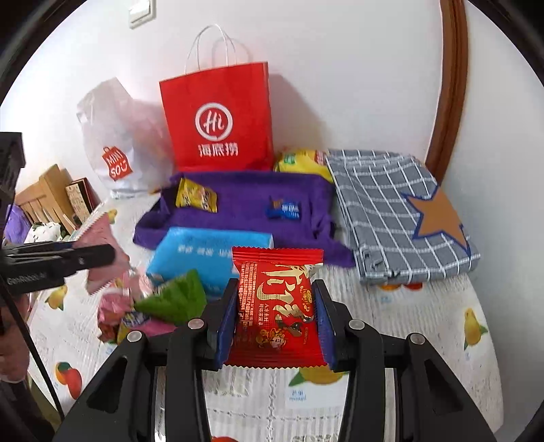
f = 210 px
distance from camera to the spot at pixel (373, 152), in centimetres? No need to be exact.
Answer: Looks like 45 cm.
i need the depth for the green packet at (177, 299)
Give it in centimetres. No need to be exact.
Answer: Somewhere near 19 cm.
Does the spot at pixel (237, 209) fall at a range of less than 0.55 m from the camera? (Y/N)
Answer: Y
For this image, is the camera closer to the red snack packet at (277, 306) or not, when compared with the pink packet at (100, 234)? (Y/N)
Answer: Y
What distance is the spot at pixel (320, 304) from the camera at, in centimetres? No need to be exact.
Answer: Close to 9 cm.
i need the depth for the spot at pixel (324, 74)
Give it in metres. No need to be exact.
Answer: The depth is 0.38 m.
